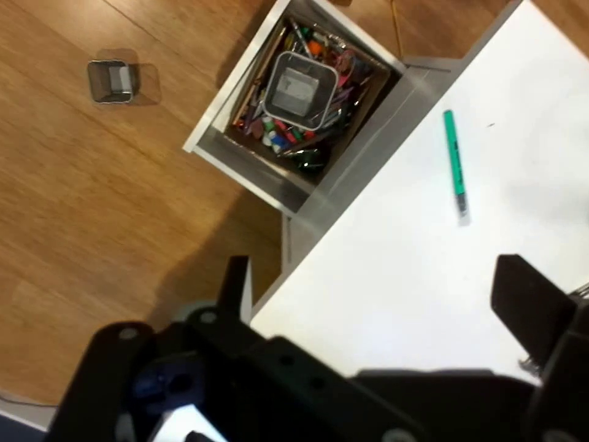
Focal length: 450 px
Operator: Which is farther from the spot the photo was taken from, the spot at pixel [353, 139] or the spot at pixel [406, 250]? Answer in a sentence.
Robot: Between the spot at pixel [406, 250] and the spot at pixel [353, 139], the one that lies farther from the camera is the spot at pixel [353, 139].
Operator: Which is farther from the spot the photo was taken from, the spot at pixel [364, 143] or the spot at pixel [464, 166]? Answer in a sentence.
Robot: Between the spot at pixel [464, 166] and the spot at pixel [364, 143], the one that lies farther from the camera is the spot at pixel [364, 143].
Operator: Which is farther from the spot the photo was taken from, the drawer at [235, 83] or the spot at pixel [495, 328]? Answer in a sentence.
Robot: Between the spot at pixel [495, 328] and the drawer at [235, 83], the one that lies farther from the camera is the drawer at [235, 83].
Operator: Which is farther from the spot the photo was taken from, the spot at pixel [50, 358] or the spot at pixel [274, 38]? Answer in a sentence.
Robot: Between the spot at pixel [274, 38] and the spot at pixel [50, 358], the one that lies farther from the camera is the spot at pixel [50, 358].
Operator: How far would I have to move to get from the spot at pixel [464, 166] to the drawer at [235, 83] in a straight line? A rough figure will do. Answer in a sentence.
Robot: The actual distance between the spot at pixel [464, 166] and the drawer at [235, 83] is close to 40 cm.
Operator: Distance of the spot at pixel [406, 250] relative to the spot at pixel [274, 38]? A rough figure will do. Answer in a sentence.
Robot: The real-world distance between the spot at pixel [274, 38] and the spot at pixel [406, 250] is approximately 44 cm.
